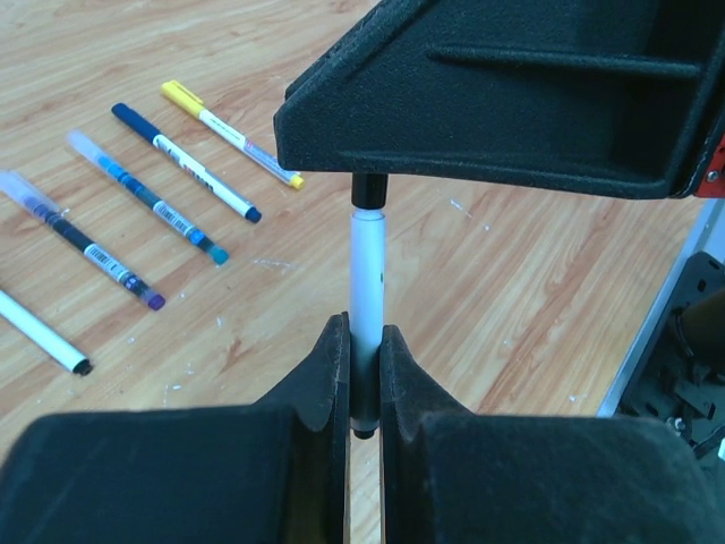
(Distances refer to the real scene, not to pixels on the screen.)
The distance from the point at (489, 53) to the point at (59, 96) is 37cm.
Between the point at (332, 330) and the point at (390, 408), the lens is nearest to the point at (390, 408).
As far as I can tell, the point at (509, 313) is 33cm from the camera.
